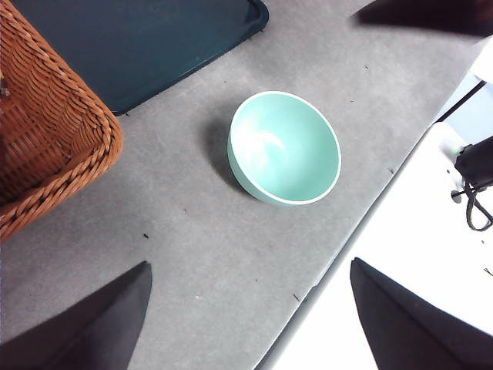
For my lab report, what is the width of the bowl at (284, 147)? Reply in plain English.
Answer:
Side to side, the width of the bowl at (284, 147) is about 11.8 cm.
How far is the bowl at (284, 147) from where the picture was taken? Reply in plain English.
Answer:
Along the camera's viewing axis, the bowl at (284, 147) is 40.0 cm out.
